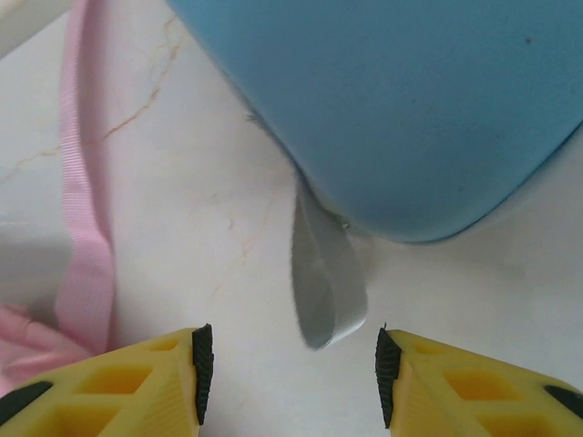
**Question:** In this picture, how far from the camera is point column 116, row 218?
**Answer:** roughly 16.9 centimetres

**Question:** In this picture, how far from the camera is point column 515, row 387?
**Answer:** roughly 6.3 centimetres

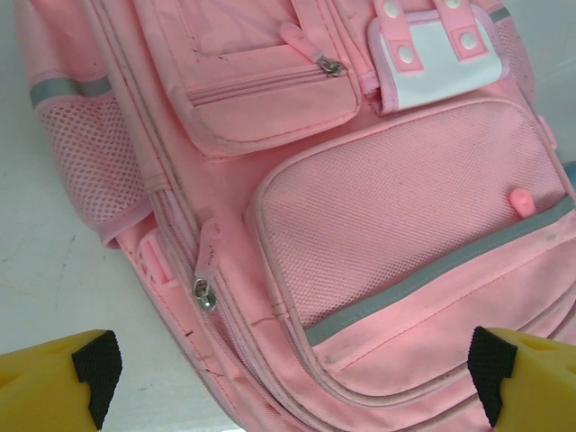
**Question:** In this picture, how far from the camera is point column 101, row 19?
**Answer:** roughly 17.7 centimetres

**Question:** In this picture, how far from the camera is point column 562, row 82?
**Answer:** roughly 42.1 centimetres

